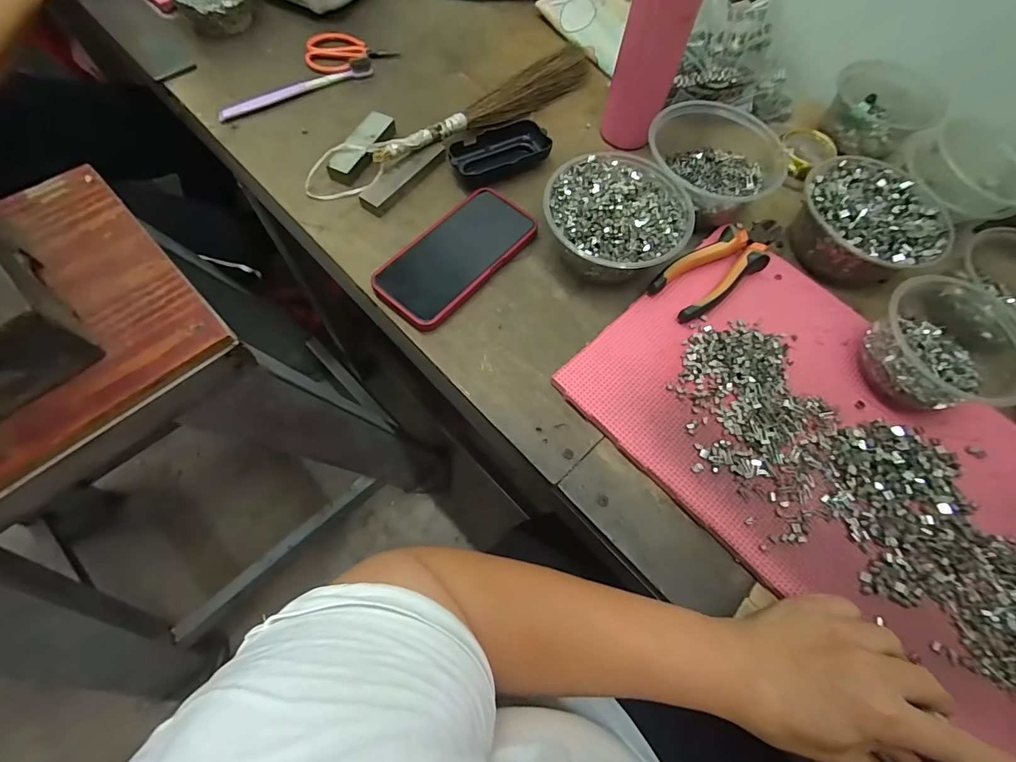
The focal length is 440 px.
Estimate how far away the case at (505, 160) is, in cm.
49.2
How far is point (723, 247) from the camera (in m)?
0.41
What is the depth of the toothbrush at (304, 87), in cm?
51.8
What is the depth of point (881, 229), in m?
0.41
